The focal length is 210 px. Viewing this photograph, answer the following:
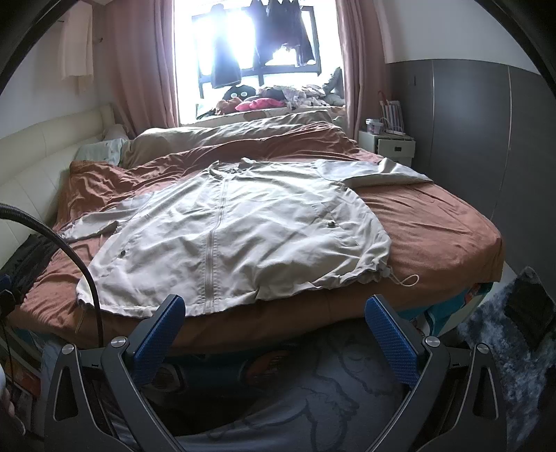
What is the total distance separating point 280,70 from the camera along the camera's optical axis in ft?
6.095

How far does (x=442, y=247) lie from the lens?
0.328m

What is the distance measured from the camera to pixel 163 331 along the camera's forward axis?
0.281 feet

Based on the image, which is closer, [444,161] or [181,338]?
[181,338]

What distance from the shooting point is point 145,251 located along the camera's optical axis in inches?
15.56

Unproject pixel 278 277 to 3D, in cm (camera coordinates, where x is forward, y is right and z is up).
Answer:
(29.0, 0.5, -6.0)

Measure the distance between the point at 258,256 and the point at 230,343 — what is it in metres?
0.137

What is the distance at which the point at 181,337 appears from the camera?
0.859ft

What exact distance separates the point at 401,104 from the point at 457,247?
1696mm

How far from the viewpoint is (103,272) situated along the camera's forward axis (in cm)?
34.4

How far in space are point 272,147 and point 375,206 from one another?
2.323 feet

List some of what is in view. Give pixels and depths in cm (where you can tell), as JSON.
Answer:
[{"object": "black cable", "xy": [70, 250]}, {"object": "white nightstand", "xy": [389, 146], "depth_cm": 136.4}, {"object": "drawstring", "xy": [405, 280], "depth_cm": 28.5}]

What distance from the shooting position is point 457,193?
105.0cm

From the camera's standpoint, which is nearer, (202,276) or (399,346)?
(399,346)

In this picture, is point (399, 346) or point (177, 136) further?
point (177, 136)

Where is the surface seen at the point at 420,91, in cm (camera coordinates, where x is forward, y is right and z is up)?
(109.1, 110.1, 107.2)

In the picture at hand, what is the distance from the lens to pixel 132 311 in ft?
0.851

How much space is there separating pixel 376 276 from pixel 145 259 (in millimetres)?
413
